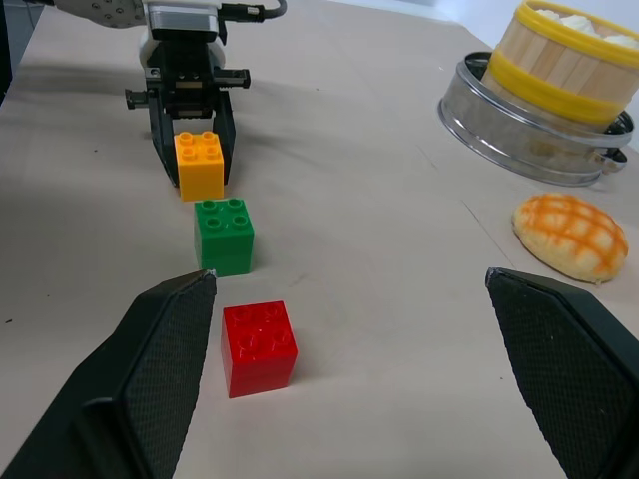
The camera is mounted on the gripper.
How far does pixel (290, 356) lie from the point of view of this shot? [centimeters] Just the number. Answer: 17.9
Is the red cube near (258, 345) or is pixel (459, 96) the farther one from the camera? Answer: pixel (459, 96)
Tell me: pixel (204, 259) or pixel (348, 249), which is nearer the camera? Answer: pixel (204, 259)
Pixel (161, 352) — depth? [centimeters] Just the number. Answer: 6.7
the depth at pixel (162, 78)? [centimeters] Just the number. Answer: 28.0
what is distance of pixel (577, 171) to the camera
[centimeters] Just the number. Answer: 44.8
